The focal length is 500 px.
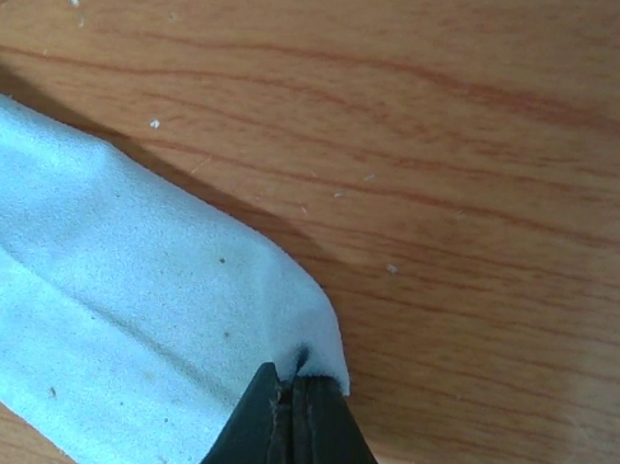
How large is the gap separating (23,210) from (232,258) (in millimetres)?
48

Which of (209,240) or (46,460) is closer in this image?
(209,240)

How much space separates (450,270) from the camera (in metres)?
0.088

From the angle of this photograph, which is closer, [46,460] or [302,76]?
[302,76]

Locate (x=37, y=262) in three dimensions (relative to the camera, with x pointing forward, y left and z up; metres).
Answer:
(0.104, 0.059, -0.007)

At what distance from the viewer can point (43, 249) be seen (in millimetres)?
103

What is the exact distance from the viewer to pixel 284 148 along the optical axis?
90 millimetres

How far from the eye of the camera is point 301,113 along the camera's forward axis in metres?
0.088

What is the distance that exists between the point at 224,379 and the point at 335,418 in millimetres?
36

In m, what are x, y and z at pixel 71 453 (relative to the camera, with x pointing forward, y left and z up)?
(0.115, 0.056, -0.052)

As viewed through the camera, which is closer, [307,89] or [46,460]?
[307,89]

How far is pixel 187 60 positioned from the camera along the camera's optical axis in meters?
0.090

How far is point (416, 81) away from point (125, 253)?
0.064 meters

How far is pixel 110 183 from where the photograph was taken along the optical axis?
0.316ft

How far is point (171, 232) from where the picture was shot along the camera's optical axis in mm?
96

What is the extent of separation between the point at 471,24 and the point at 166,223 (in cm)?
6.4

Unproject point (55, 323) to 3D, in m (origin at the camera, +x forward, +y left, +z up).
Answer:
(0.108, 0.056, -0.020)

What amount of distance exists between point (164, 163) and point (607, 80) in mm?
77

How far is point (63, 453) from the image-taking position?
11.7cm

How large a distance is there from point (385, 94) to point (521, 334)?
47 millimetres

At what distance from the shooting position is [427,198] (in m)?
0.086
